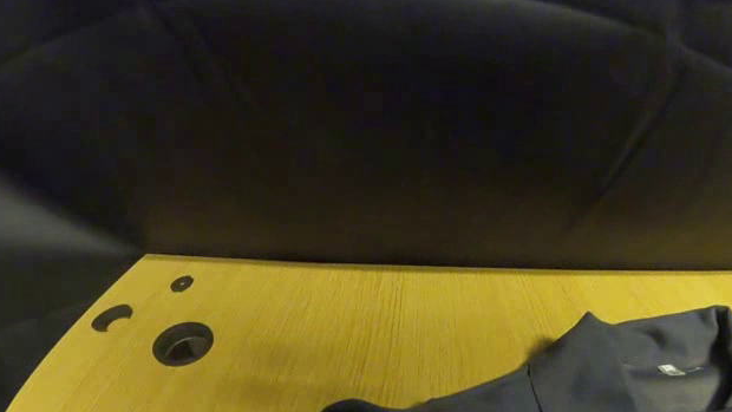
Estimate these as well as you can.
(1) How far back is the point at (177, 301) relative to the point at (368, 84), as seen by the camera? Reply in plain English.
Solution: Depth difference is 8.8 cm.
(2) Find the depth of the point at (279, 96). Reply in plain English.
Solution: I'd estimate 21.5 cm.
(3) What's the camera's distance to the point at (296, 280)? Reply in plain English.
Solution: Estimated at 31.4 cm.
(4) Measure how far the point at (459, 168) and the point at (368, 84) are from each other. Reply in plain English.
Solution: Estimated: 8.5 cm.
